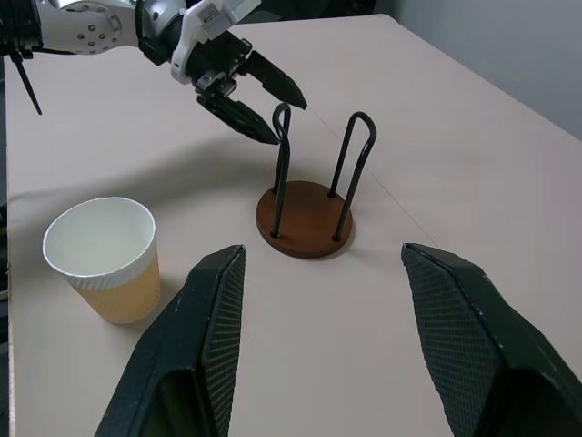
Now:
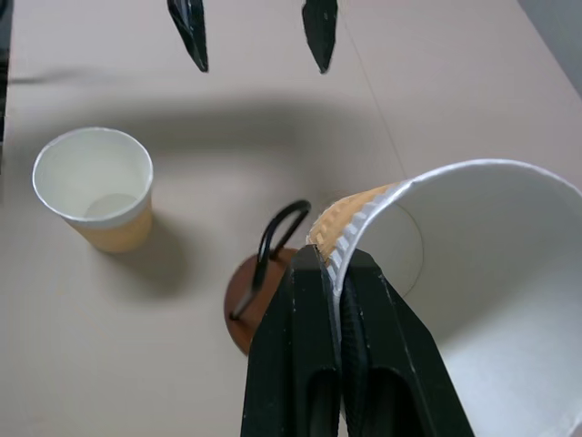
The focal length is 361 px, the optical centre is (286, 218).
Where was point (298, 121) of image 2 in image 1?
hidden
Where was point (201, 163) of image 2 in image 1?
[196, 224]
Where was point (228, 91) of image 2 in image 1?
[207, 160]
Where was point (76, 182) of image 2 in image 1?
[80, 259]
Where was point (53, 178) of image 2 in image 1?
[57, 254]
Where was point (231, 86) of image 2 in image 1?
[208, 155]
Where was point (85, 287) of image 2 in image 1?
[103, 366]
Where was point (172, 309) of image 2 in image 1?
hidden
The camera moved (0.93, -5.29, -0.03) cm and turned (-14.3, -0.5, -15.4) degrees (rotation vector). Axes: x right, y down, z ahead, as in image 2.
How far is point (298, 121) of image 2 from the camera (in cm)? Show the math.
Match in image 1: hidden, so can't triangulate
Depth ≈ 40.1 cm
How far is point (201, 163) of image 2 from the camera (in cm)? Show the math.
Match in image 1: (196, 224)
Lens distortion: small
With the camera's turn undone = (196, 224) rotated by (14.3, 0.5, 15.4) degrees = (210, 109)
Disparity in y = 109 − 163 = -54 px
Pixels from centre = 109 − 218 = -109 px
Depth = (focal length × move down − pixels from centre × move ahead) ÷ disparity = (361 × (-5.29) − (-109) × (-0.03)) ÷ (-54) = (-1909.69 − 3.27) ÷ (-54) = -1912.96 ÷ (-54) = 35.4 cm
